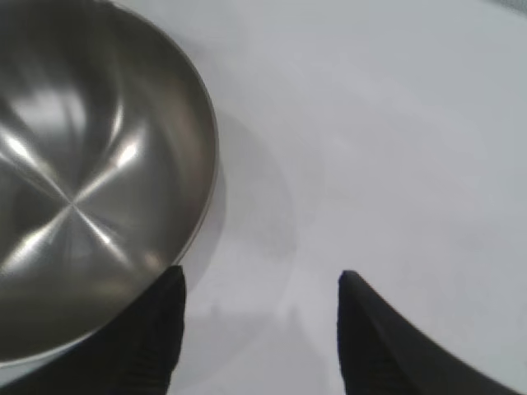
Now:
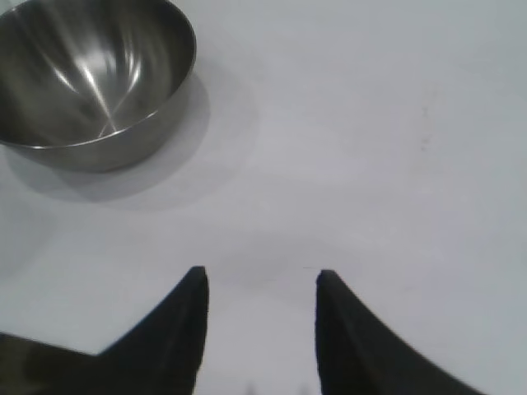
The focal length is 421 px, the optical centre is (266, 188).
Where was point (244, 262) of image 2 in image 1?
out of view
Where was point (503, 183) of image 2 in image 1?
out of view
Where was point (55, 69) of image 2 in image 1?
out of view
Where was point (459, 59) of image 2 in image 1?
out of view
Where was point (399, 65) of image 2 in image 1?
[497, 210]
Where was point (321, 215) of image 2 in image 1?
out of view
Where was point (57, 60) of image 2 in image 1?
out of view
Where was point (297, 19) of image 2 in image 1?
[360, 92]
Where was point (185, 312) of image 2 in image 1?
on the gripper
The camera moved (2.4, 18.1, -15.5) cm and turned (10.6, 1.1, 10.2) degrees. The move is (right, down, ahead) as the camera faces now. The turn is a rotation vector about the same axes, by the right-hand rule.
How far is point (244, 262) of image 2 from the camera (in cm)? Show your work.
In image 1: out of view, so can't triangulate
Depth by eye ≈ 34.8 cm
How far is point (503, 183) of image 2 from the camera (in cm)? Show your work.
In image 1: out of view, so can't triangulate
Depth by eye ≈ 38.4 cm
